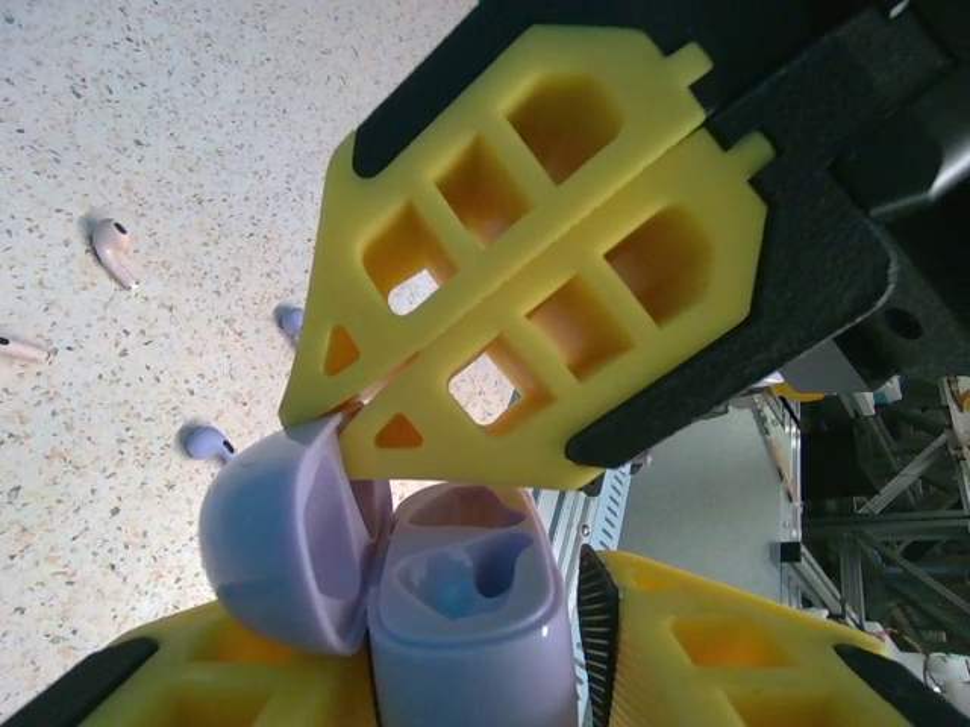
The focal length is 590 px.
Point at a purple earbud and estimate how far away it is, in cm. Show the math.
Position in the image: (206, 443)
Opposite edges: (187, 440), (232, 446)
Size in pixels = √((232 − 187)² + (446 − 440)²) = 45 px
Actual size ≈ 2.0 cm
Depth = focal length × actual size ÷ size in pixels = 590 × 2.0 ÷ 45 = 26.2 cm
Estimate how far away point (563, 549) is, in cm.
46.3
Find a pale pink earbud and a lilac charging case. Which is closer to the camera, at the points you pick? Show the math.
Pale pink earbud: pixel (109, 241), depth ≈ 26.6 cm
Lilac charging case: pixel (291, 533), depth ≈ 5.6 cm
Compare the depths: 5.6 < 26.6
Answer: lilac charging case
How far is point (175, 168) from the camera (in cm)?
30.8
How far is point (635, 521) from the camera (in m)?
0.554
